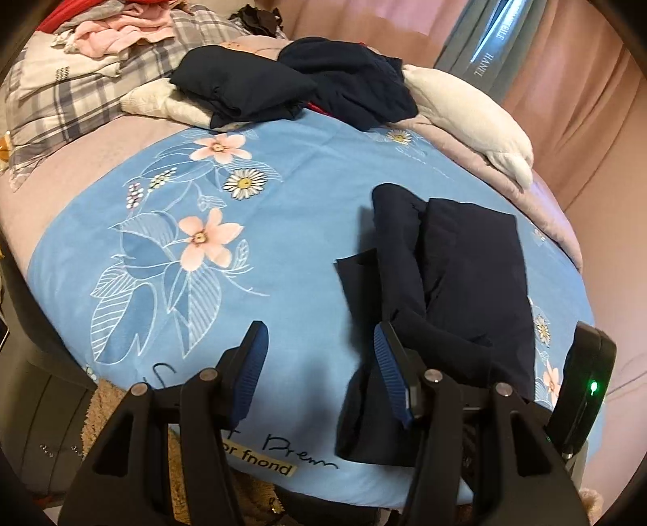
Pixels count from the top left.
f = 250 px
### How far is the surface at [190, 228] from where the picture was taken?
10.0 in.

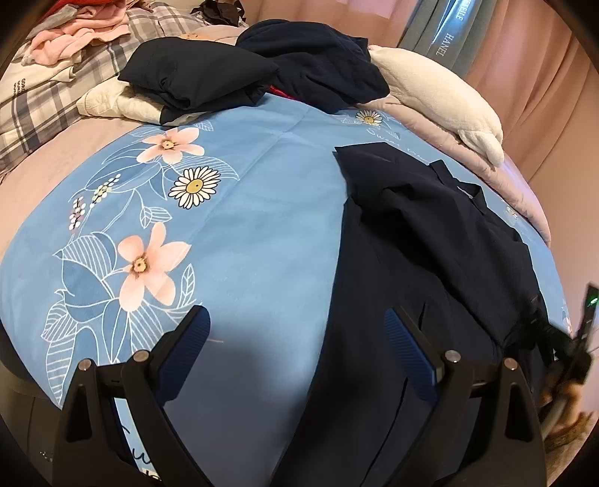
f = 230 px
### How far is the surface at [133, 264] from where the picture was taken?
6.6 in.

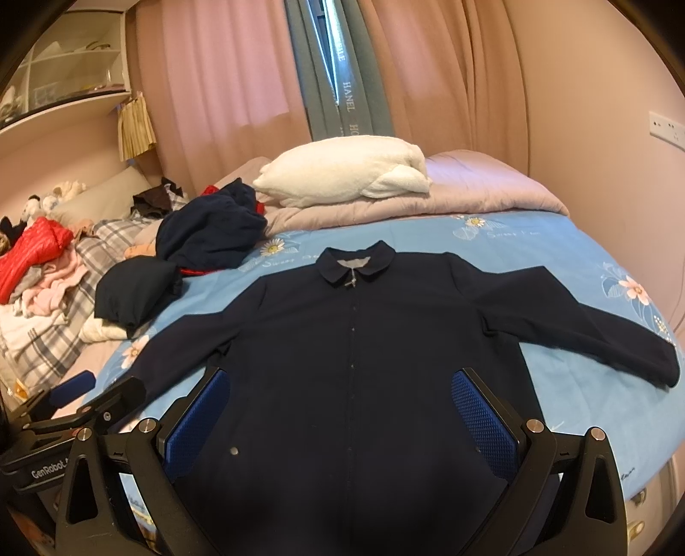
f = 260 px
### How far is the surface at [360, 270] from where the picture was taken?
21.4 in.

